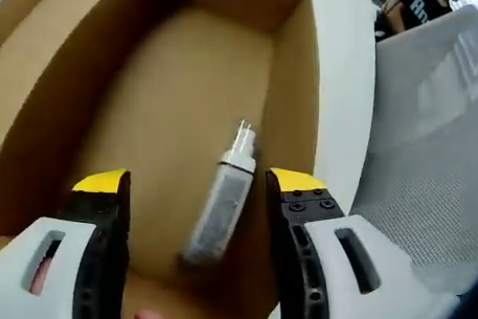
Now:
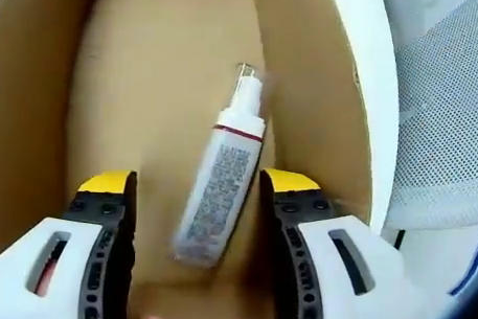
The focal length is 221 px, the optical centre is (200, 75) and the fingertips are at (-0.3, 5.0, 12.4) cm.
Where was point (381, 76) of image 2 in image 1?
[345, 171]
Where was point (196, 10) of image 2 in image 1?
[223, 67]
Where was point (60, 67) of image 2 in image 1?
[99, 77]
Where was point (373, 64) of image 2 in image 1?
[342, 160]
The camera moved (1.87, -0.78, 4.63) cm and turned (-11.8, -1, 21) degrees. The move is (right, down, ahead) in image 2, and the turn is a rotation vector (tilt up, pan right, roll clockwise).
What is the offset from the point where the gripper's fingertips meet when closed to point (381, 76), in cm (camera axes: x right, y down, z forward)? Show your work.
Same point in image 1: (345, 171)
Lens distortion: large, but it mostly cancels out here
Corrected for the turn = (345, 171) rotated by (11.8, 1, -21) degrees = (361, 67)
Shift in x = 361 - 381 = -20 px
Pixels from centre = 361 - 200 = 161 px
Depth = (focal length * move right - pixels from centre * move ahead) / shift = (221 * 1.87 - 161 * 4.63) / (-20) = (413.27 - 745.43) / (-20) = -332.16 / (-20) = 16.6 cm
Right of the camera ≈ 18.0 cm
Down from the camera ≈ 0.2 cm
From the fingertips = (right, down, depth) - fingertips = (18.0, 0.2, 16.6) - (-0.3, 5.0, 12.4) = (18.3, -4.8, 4.2) cm
Is that point where the fingertips would close? no
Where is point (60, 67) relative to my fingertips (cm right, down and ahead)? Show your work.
Same point in image 1: (99, 77)
Lens distortion: too large to triangulate
Depth ≈ 13.6 cm
Right of the camera ≈ -10.2 cm
Down from the camera ≈ -0.6 cm
From the fingertips = (right, down, depth) - fingertips = (-10.2, -0.6, 13.6) - (-0.3, 5.0, 12.4) = (-9.9, -5.6, 1.2) cm
Is that point where the fingertips would close? no
